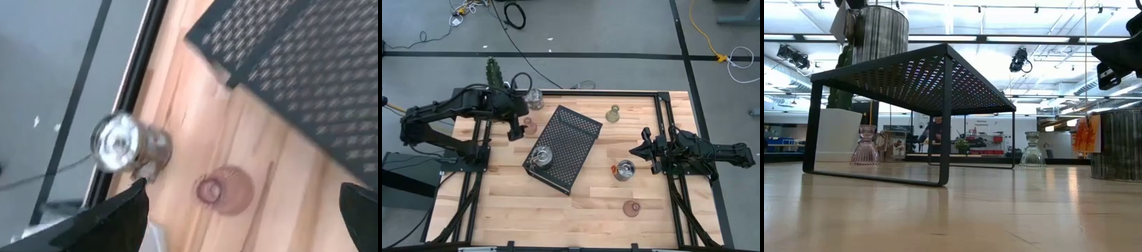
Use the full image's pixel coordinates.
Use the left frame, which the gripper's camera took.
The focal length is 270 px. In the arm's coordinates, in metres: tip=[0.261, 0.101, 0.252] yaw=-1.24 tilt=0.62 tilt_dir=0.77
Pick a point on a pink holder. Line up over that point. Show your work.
Pink holder: pixel (223, 191)
Spot straight below the gripper: (289, 203)
Gap right in the picture: about -0.067 m
Gap up in the picture: about 0.014 m
Picture right, in the arm's axes = (cos(yaw), sin(yaw)) = (cos(-1.24), sin(-1.24)) = (0.325, -0.946)
Picture up, in the arm's axes = (-sin(yaw), cos(yaw)) = (0.946, 0.325)
Move = gap right * picture right + gap up * picture up = -0.067 * (0.325, -0.946) + 0.014 * (0.946, 0.325) = (-0.009, 0.068) m
New position = tip + move = (0.261, 0.101) + (-0.009, 0.068) = (0.252, 0.169) m
Length of the move = sqrt((-0.009)^2 + 0.068^2) = 0.069 m
Already lined up (within 0.02 m)? 0.069 >= 0.02, so no
